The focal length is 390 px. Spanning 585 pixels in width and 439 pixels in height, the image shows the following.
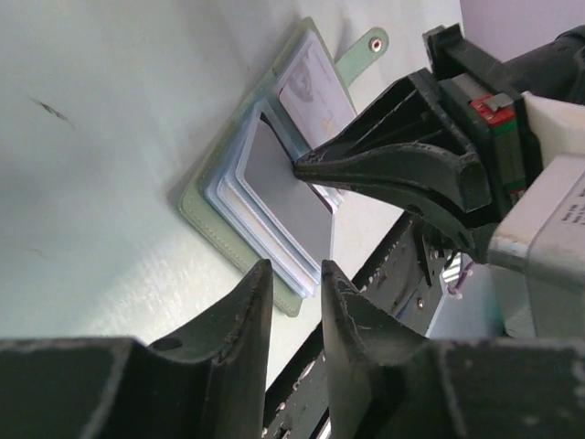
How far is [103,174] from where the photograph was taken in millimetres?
150

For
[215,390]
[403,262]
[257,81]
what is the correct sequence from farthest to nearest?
1. [403,262]
2. [257,81]
3. [215,390]

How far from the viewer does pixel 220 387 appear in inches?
2.05

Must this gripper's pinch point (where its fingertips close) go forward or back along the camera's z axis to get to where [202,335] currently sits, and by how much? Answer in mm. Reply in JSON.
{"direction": "back", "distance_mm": 71}

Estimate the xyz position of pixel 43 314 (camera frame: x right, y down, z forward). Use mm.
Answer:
(-84, 32, 132)

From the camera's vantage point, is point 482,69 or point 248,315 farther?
point 482,69

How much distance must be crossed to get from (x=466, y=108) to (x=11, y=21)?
0.153 meters

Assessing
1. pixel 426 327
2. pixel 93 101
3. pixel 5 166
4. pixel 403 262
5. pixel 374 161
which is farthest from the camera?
pixel 426 327

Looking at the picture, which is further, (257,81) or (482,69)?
(257,81)

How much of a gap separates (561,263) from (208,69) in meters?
0.168

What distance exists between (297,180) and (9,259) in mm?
147

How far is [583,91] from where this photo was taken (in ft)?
0.459

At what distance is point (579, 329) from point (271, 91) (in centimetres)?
17.7

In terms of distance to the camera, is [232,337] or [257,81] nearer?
[232,337]

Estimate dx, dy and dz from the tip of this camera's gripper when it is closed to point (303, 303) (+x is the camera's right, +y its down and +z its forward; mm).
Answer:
(5, 34, 99)

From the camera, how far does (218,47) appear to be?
0.643ft

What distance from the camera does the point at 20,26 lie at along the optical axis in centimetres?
12.9

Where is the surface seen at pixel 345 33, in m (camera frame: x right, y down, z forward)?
(0.040, -0.142, 0.298)

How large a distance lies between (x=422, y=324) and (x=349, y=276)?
5.97 inches

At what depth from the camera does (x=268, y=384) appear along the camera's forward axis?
0.220 meters

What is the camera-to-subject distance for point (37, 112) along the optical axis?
0.132m

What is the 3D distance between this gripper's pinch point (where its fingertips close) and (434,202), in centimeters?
6.5

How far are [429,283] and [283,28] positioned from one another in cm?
29.3

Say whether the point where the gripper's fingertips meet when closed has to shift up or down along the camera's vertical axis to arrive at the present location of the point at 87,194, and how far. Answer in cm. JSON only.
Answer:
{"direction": "up", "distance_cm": 2.8}

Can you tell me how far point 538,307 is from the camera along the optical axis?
0.093 meters

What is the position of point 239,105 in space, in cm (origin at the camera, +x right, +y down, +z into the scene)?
(-2.8, -6.0, 20.7)

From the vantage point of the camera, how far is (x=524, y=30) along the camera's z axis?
1.955 ft
